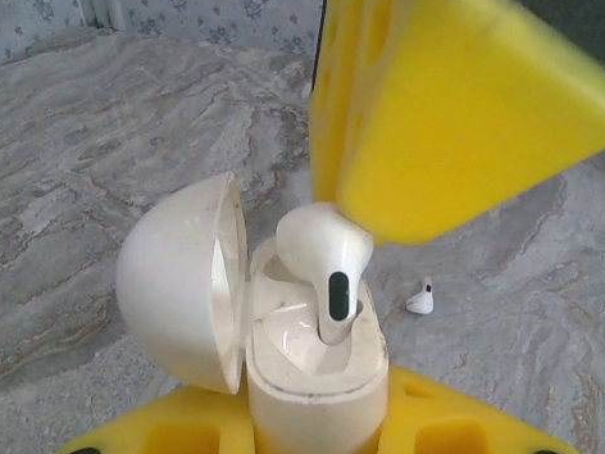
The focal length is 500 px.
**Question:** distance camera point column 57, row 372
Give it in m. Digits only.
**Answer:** 0.28

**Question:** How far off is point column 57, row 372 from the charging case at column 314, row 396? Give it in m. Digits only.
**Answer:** 0.27

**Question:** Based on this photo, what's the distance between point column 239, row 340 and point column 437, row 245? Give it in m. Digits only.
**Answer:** 0.31

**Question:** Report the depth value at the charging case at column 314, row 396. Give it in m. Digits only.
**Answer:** 0.07

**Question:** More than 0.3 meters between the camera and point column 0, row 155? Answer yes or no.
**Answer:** yes

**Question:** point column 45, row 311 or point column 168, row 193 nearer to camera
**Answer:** point column 45, row 311

